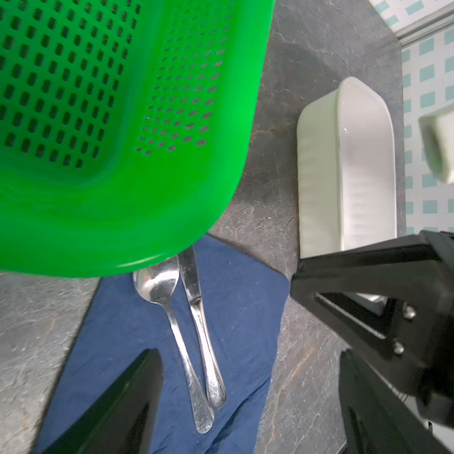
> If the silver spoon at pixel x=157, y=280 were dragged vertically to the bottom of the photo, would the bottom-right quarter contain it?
no
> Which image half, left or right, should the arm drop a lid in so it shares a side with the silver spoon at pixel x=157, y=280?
left
